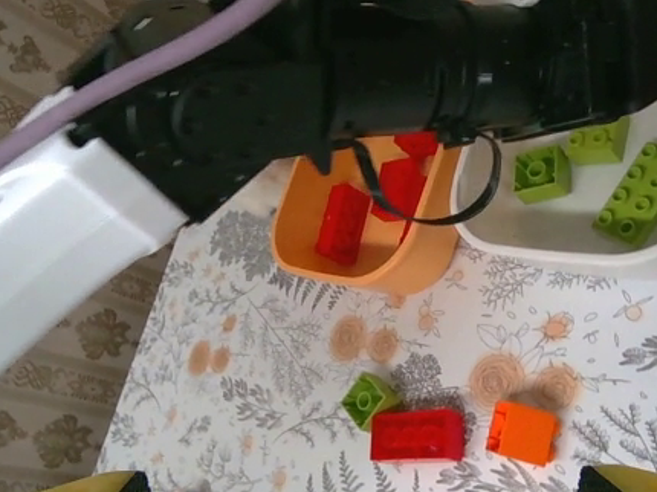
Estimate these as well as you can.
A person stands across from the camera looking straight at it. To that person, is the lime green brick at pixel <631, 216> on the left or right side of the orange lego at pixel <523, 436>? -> left
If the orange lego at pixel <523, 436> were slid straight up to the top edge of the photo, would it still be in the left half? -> no
